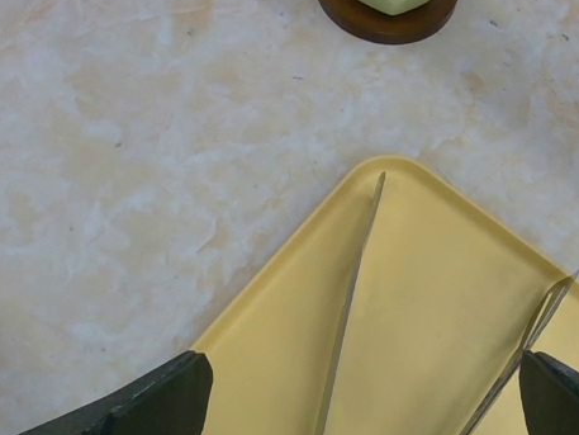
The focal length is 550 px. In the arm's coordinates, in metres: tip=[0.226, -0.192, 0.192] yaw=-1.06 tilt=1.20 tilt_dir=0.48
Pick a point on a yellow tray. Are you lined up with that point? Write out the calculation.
Yellow tray: pixel (455, 282)
Where the gripper would land if lowered straight down: (340, 427)
Gap right in the picture ≈ 0.071 m
Gap up in the picture ≈ 0.091 m
Picture right, in the arm's axes = (cos(yaw), sin(yaw)) = (cos(-1.06), sin(-1.06)) = (0.489, -0.872)
Picture up, in the arm's axes = (-sin(yaw), cos(yaw)) = (0.872, 0.489)
Move = gap right × picture right + gap up × picture up = 0.071 × (0.489, -0.872) + 0.091 × (0.872, 0.489) = (0.114, -0.017) m
Target = tip + move = (0.226, -0.192) + (0.114, -0.017) = (0.340, -0.209) m
Length of the move = √(0.114² + (-0.017)²) = 0.115 m
Lined up (within 0.02 m)? 0.115 ≥ 0.02, so no
